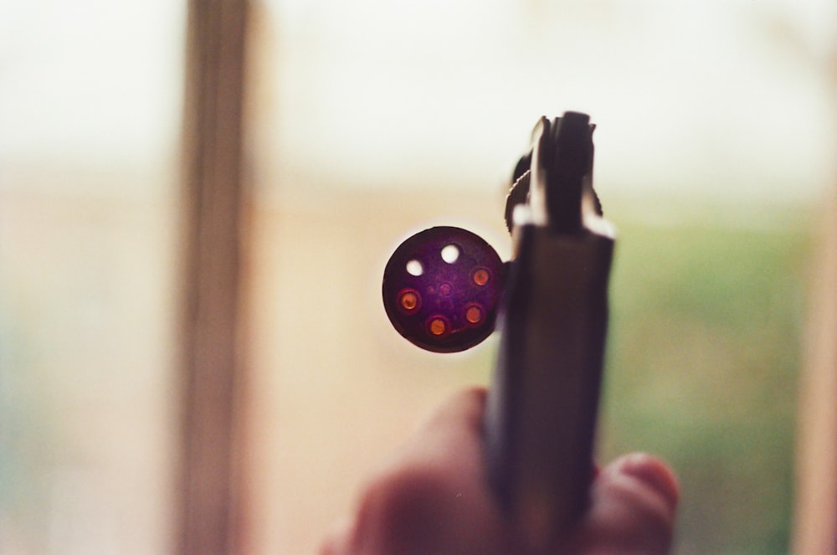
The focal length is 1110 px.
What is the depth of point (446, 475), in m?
0.31
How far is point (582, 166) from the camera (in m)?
0.30
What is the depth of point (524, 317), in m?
0.29
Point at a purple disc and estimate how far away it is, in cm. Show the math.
Location: (444, 290)
Edges: (435, 352), (452, 228)
Size in pixels = √((452 − 435)² + (352 − 228)²) = 125 px
Physical size ≈ 3.6 cm
Distance from the camera = focal length × physical size / size in pixels = 1110 × 3.6 / 125 = 32.0 cm
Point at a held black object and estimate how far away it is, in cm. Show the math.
Location: (533, 323)
Edges: (533, 544), (540, 122)
Size in pixels = √((540 − 533)² + (544 − 122)²) = 422 px
Physical size ≈ 11.4 cm
Distance from the camera = focal length × physical size / size in pixels = 1110 × 11.4 / 422 = 30.0 cm
